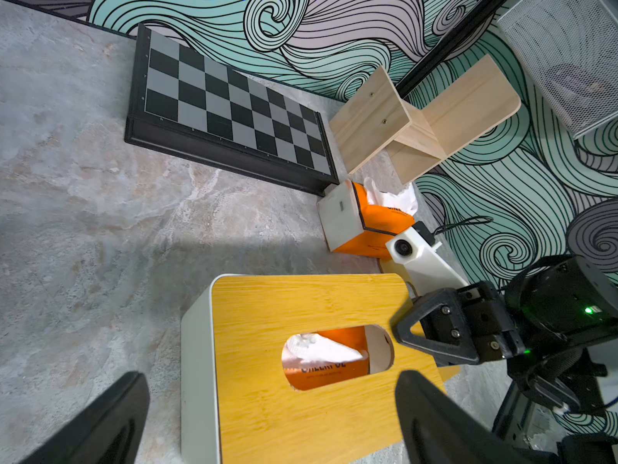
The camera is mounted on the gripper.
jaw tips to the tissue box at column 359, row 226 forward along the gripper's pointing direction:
26.9 centimeters
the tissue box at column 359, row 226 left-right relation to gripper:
Right
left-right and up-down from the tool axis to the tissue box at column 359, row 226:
Right: 12.4 centimeters and down: 6.5 centimeters
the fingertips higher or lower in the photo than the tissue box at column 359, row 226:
Lower
